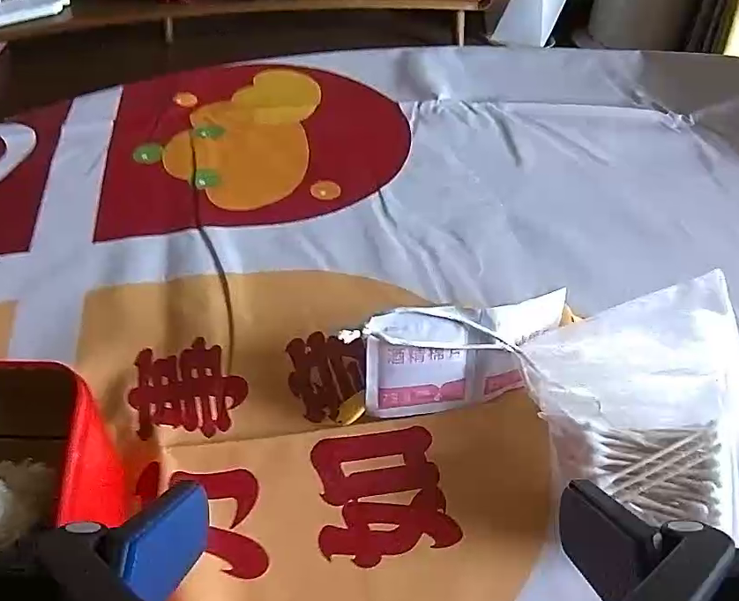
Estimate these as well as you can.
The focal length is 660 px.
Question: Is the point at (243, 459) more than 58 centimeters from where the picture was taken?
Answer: No.

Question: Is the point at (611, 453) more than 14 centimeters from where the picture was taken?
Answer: Yes.

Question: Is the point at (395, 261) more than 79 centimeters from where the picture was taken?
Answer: No.

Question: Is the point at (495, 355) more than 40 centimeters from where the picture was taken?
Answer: No.

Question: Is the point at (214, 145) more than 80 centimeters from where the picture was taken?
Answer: No.

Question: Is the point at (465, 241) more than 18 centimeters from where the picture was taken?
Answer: Yes.

